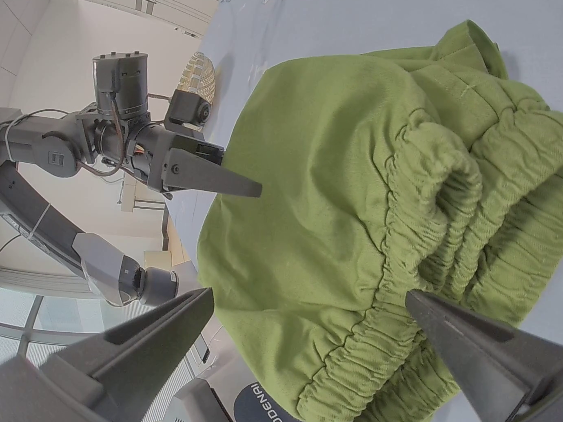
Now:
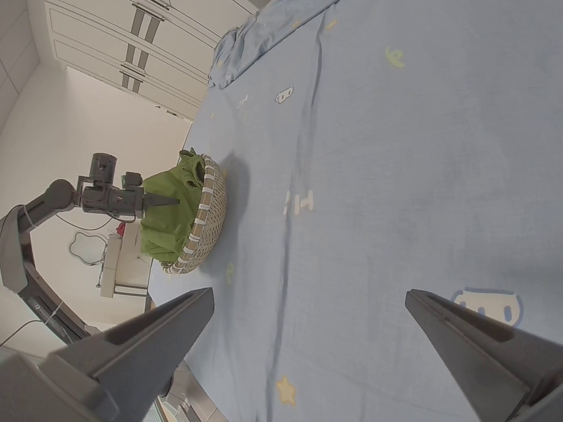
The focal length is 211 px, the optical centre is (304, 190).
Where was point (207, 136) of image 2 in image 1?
[212, 44]
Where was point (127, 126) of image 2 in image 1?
[143, 47]
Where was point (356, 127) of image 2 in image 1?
[303, 11]
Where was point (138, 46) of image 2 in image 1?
out of view
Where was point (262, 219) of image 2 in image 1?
[235, 94]
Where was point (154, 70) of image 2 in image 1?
out of view
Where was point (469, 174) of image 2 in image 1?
[361, 26]
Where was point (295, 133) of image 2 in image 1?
[266, 24]
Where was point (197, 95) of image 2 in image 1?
[211, 12]
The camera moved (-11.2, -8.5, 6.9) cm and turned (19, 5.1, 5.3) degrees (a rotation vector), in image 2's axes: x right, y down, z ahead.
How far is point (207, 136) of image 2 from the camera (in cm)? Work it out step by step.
Match in image 1: (212, 44)
Lens distortion: too large to triangulate
Depth ≈ 72.1 cm
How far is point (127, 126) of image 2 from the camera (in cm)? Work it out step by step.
Match in image 1: (143, 47)
Lens distortion: too large to triangulate
Depth ≈ 175.9 cm
